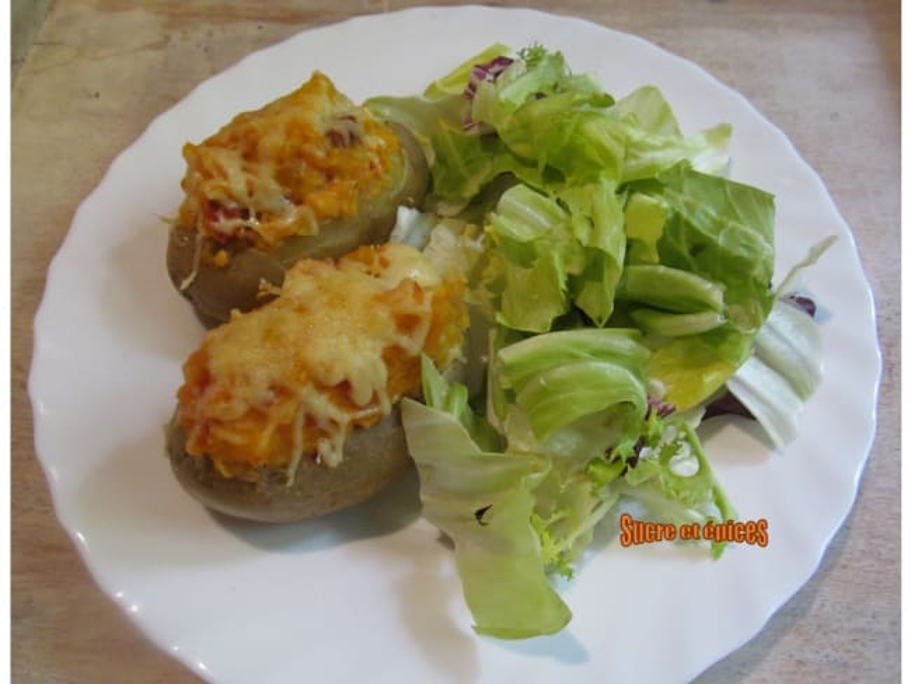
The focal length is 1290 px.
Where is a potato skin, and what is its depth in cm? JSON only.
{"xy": [274, 262], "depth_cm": 40.1}
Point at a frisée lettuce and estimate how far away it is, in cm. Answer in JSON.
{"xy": [578, 318], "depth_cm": 40.4}
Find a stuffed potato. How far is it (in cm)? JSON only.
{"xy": [314, 384], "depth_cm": 35.7}
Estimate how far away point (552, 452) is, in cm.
37.7
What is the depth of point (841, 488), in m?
0.38
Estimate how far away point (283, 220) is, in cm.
39.8
